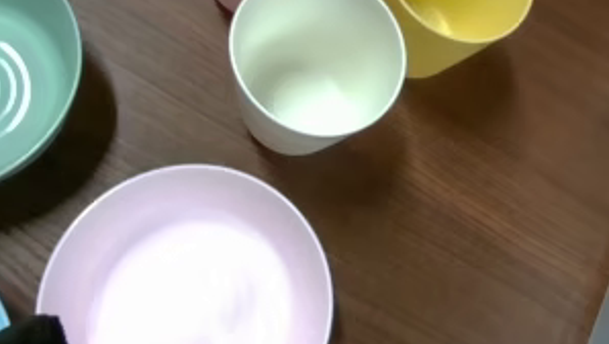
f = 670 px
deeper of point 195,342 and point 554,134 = Point 554,134.
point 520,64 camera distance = 38.9 centimeters.
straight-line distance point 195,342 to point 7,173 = 11.2 centimeters.
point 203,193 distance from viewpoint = 31.7 centimeters.
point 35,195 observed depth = 33.3 centimeters.
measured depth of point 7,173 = 30.2 centimeters.
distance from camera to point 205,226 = 33.5 centimeters.
